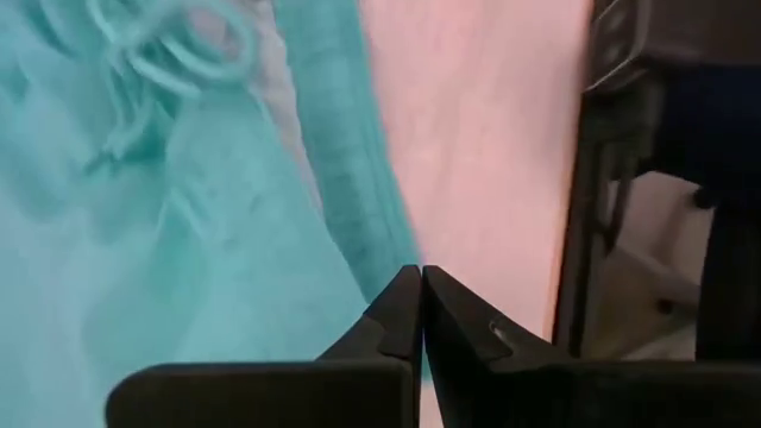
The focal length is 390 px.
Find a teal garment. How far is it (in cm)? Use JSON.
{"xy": [318, 24], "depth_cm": 22.3}
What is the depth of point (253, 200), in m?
0.205
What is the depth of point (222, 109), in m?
0.208
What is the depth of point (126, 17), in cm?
20.4
